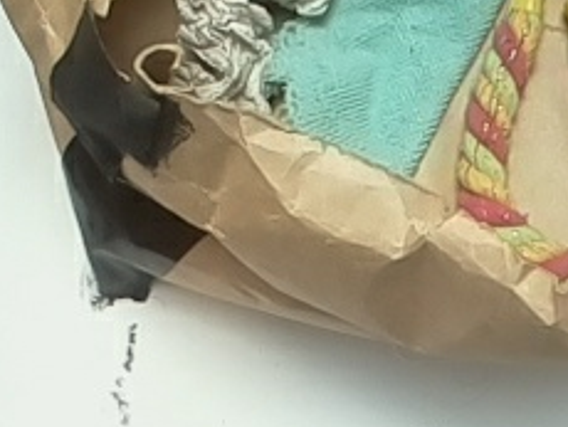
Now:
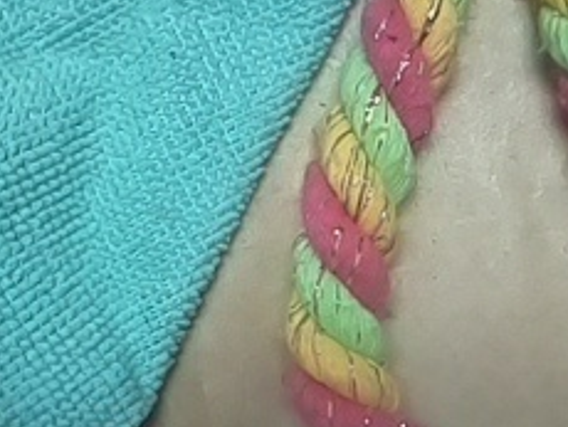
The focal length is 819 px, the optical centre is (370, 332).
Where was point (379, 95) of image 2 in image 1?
[502, 67]
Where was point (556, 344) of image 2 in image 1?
out of view
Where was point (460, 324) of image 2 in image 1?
[541, 176]
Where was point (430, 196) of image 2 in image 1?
[525, 116]
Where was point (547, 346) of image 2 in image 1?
out of view
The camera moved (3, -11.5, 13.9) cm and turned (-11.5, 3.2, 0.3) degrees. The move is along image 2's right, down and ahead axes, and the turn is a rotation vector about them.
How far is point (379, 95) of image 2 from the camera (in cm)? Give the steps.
Same point in image 1: (502, 67)
Lens distortion: small
With the camera's turn undone = (502, 67) rotated by (11.5, -3.2, -0.3) degrees = (463, -128)
Disparity in y = -128 - 95 = -223 px
Pixels from centre = -128 - 332 = -460 px
Depth = (focal length * move down - pixels from centre * move ahead) / disparity = (819 * (-11.5) - (-460) * 13.9) / (-223) = (-9418.5 - (-6394)) / (-223) = -3024.5 / (-223) = 13.6 cm
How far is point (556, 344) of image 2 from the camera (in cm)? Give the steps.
Same point in image 1: out of view, so can't triangulate
Estimated depth ~ 14.5 cm
